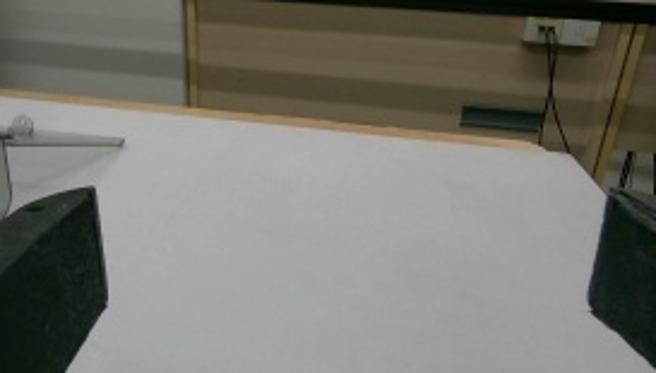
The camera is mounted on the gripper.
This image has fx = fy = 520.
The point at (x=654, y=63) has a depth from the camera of 127.2 cm.
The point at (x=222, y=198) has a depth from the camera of 31.0 cm.
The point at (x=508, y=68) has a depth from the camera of 133.5 cm.
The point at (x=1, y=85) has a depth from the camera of 157.2 cm.
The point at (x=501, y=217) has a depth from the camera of 31.1 cm.
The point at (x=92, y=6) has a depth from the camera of 142.5 cm.
